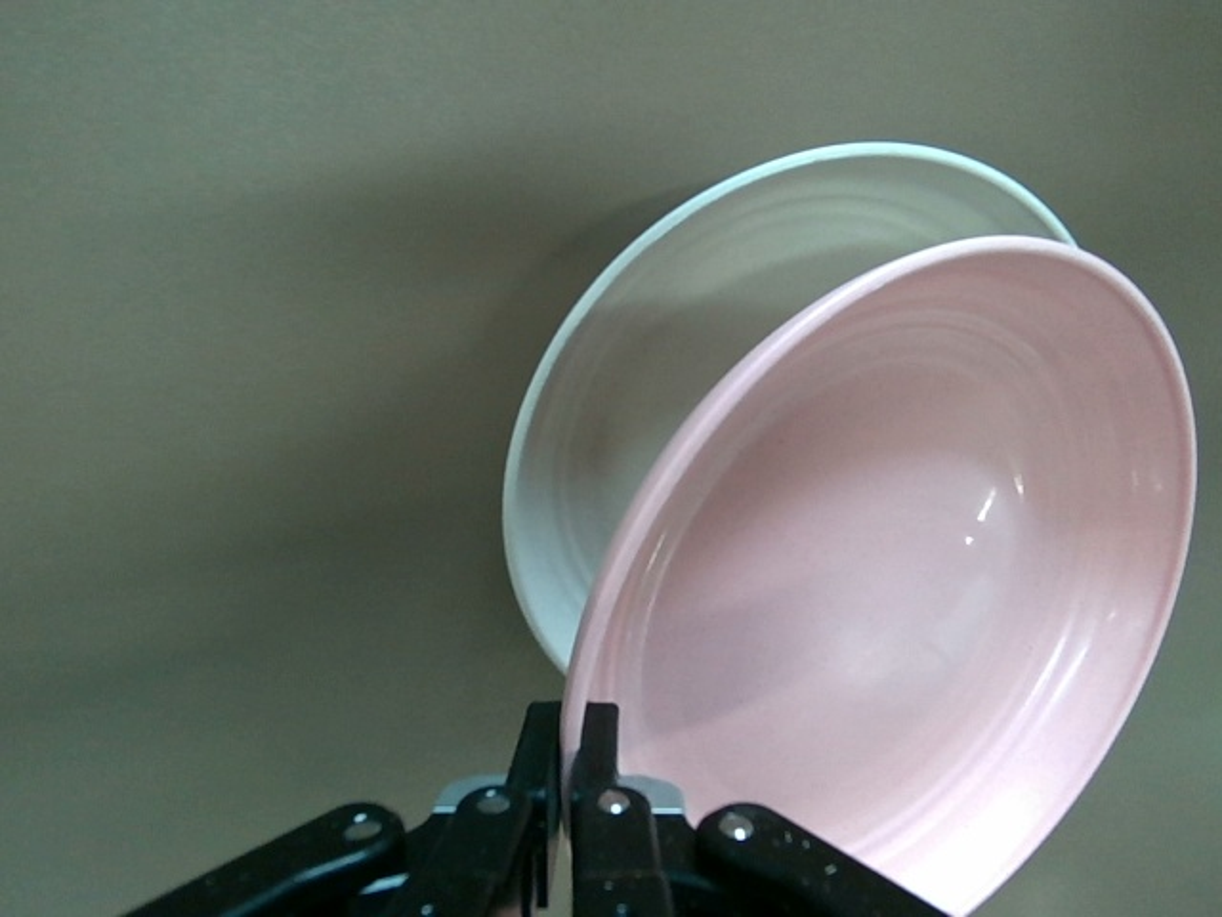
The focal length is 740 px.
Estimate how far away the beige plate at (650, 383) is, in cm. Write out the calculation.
Real size ≈ 17.0 cm
Opposite edges: (504, 535), (958, 155)
Size in pixels = √((958 - 504)² + (535 - 155)²) = 592 px
Depth = focal length × real size / size in pixels = 740 × 17.0 / 592 = 21.2 cm
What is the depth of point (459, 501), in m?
0.226
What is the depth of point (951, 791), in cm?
21.2
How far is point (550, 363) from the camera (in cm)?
20.5
